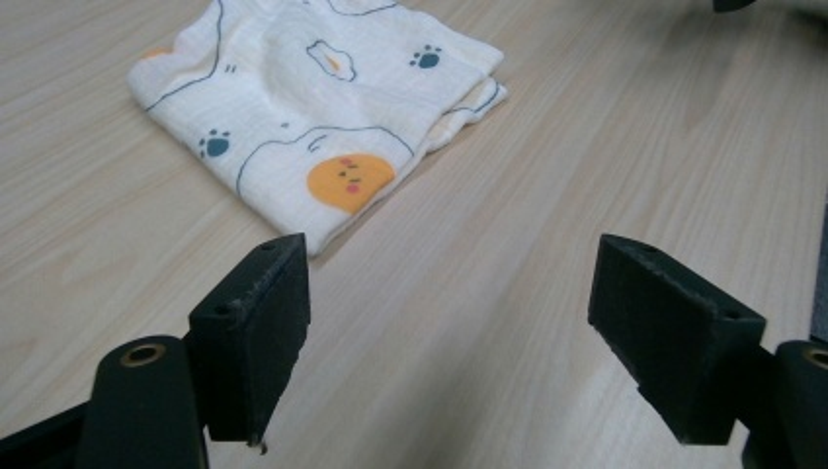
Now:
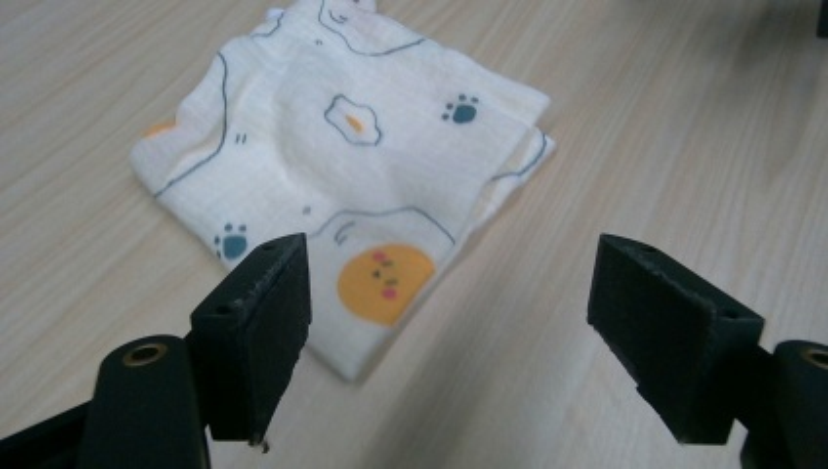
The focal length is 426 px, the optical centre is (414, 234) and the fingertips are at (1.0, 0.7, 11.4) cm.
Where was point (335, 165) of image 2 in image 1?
[313, 89]
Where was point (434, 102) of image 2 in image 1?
[403, 51]
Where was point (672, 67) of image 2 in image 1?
[612, 45]
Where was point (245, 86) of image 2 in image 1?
[237, 26]
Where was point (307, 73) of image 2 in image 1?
[294, 19]
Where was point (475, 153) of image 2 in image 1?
[436, 89]
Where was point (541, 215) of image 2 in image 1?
[492, 145]
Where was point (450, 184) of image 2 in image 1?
[412, 107]
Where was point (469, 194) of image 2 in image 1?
[428, 115]
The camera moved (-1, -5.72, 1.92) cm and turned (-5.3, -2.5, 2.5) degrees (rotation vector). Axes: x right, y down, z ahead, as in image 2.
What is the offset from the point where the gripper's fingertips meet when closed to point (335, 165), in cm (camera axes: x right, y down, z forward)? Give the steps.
In image 1: (313, 89)
Lens distortion: small
Without the rotation = (313, 89) rotated by (5.3, 2.5, -2.5) degrees = (322, 50)
Parallax in y = 50 - 165 = -115 px
Pixels from centre = 50 - 234 = -184 px
Depth = (focal length * move down - pixels from centre * move ahead) / parallax = (426 * (-5.72) - (-184) * 1.92) / (-115) = (-2436.72 - (-353.28)) / (-115) = -2083.44 / (-115) = 18.1 cm
Right of the camera = (x - centre x) * depth / focal length = (335 - 414) * 18.1 / 426 = -3.4 cm
Down from the camera = (y - centre y) * depth / focal length = (165 - 234) * 18.1 / 426 = -2.9 cm
Offset = (right, down, depth) - fingertips = (-3.4, -2.9, 18.1) - (1.0, 0.7, 11.4) = (-4.4, -3.6, 6.7) cm
If I closed now, would that point be between the fingertips? no
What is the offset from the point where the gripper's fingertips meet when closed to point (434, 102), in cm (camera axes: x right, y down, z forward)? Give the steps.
In image 1: (403, 51)
Lens distortion: small
Without the rotation = (403, 51) rotated by (5.3, 2.5, -2.5) degrees = (412, 3)
Parallax in y = 3 - 102 = -99 px
Pixels from centre = 3 - 234 = -231 px
Depth = (focal length * move down - pixels from centre * move ahead) / parallax = (426 * (-5.72) - (-231) * 1.92) / (-99) = (-2436.72 - (-443.52)) / (-99) = -1993.2 / (-99) = 20.1 cm
Right of the camera = (x - centre x) * depth / focal length = (434 - 414) * 20.1 / 426 = 0.9 cm
Down from the camera = (y - centre y) * depth / focal length = (102 - 234) * 20.1 / 426 = -6.2 cm
Offset = (right, down, depth) - fingertips = (0.9, -6.2, 20.1) - (1.0, 0.7, 11.4) = (-0.1, -6.9, 8.7) cm
If I closed now, would that point be between the fingertips? no
